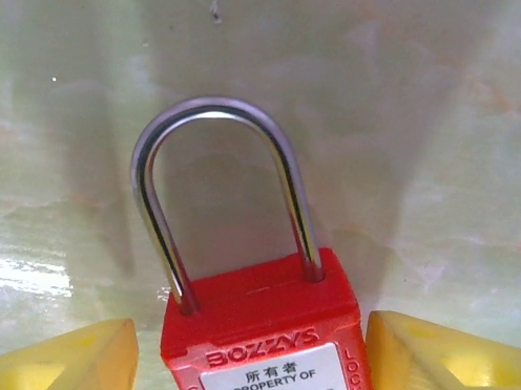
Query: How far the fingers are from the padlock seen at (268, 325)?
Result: Roughly 0.7 inches
